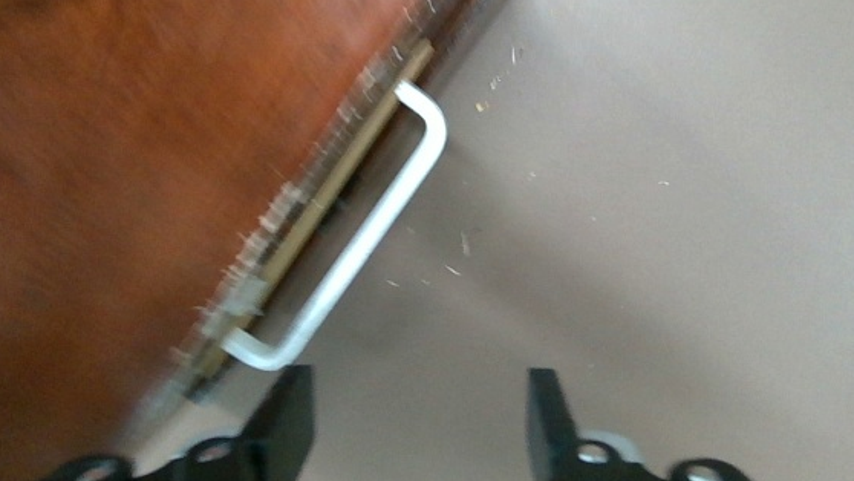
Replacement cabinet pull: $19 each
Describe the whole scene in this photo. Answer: A reddish-brown wooden surface with a rough, splintered edge fills the upper left, and a pale metal bar with bent ends sits along that edge. The rest is a plain greyish-beige surface with small pale specks scattered on it. Two dark gripper fingers show at the bottom.
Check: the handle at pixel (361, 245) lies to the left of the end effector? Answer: yes
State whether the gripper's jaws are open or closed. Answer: The gripper's jaws are open.
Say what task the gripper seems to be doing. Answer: It seems to be approaching the pale bar-shaped handle, perhaps to grasp and pull it.
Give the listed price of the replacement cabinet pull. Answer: $19 each
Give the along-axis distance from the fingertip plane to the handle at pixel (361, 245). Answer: 121 mm from the fingertips.
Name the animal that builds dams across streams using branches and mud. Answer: Beavers build dams across streams using branches and mud.
